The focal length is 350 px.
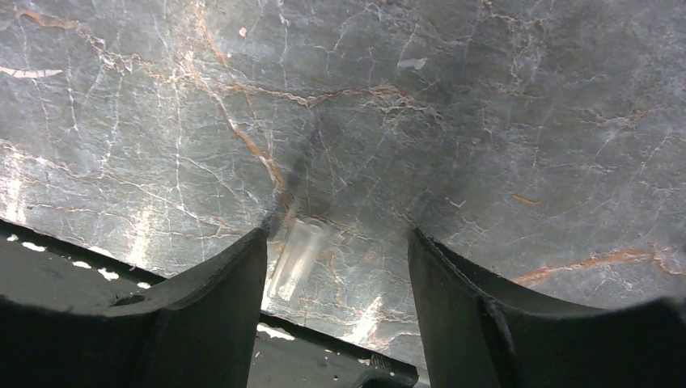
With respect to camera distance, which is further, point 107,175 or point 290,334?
point 290,334

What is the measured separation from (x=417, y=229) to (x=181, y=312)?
0.328 feet

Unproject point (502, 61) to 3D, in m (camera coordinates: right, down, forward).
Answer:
(0.055, -0.046, 0.118)

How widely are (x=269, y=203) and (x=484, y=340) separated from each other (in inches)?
3.90

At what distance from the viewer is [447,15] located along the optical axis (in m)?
0.11

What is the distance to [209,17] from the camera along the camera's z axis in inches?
4.43

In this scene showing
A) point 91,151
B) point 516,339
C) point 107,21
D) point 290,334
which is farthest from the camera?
point 290,334

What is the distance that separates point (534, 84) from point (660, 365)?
4.27 inches

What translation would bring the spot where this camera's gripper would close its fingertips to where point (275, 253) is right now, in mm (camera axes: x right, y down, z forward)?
(-28, 10, 8)

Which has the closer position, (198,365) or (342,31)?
(198,365)

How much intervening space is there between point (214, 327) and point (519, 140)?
0.397 ft

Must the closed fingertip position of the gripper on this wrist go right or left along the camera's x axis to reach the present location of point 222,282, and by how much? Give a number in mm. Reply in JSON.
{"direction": "left", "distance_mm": 29}

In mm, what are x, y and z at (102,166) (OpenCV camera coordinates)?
(-95, -11, 138)

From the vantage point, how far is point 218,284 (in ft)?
0.29

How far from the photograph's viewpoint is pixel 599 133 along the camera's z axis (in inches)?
5.11

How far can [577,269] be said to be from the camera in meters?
0.16

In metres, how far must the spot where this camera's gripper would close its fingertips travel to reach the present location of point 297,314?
0.05

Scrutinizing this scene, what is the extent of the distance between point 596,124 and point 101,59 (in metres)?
0.18

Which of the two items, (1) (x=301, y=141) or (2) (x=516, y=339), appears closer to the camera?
(2) (x=516, y=339)

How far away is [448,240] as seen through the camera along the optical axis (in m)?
0.15

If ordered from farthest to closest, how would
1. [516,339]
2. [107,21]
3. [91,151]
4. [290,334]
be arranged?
[290,334] > [91,151] > [107,21] > [516,339]

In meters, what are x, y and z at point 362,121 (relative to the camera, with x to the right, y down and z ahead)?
(0.008, -0.027, 0.128)

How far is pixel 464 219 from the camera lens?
14.8cm

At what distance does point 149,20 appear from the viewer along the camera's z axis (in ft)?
0.37

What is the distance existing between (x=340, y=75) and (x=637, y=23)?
98 millimetres

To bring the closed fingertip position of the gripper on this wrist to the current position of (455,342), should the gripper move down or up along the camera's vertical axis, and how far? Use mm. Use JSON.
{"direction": "down", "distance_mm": 20}

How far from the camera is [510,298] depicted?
7.4cm
